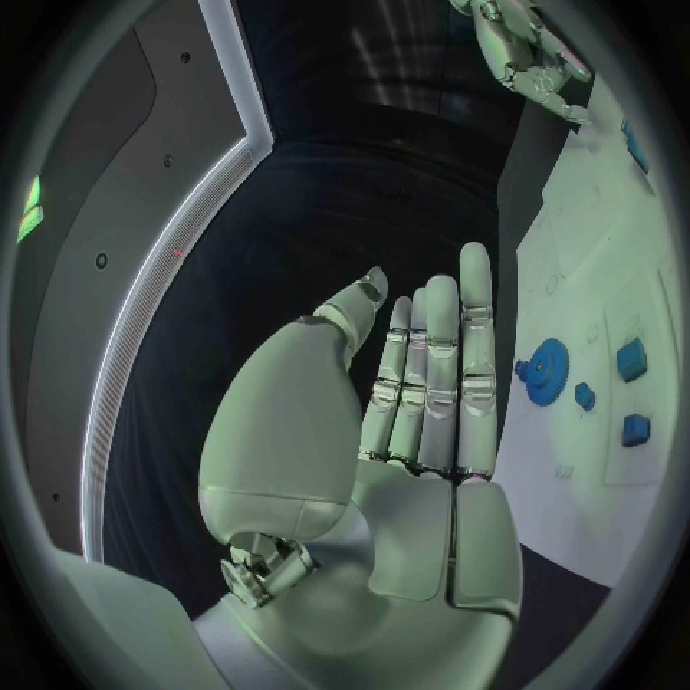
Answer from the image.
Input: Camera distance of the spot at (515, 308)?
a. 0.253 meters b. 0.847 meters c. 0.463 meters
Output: a
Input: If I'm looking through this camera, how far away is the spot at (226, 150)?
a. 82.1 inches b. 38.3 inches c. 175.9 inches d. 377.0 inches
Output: b
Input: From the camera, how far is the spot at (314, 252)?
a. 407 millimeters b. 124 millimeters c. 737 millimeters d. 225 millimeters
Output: c
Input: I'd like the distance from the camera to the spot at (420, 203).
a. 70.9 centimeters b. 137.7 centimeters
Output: a
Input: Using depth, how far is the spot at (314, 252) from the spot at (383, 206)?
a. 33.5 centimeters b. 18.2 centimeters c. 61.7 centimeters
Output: a
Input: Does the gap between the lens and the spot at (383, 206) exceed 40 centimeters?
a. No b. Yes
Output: b
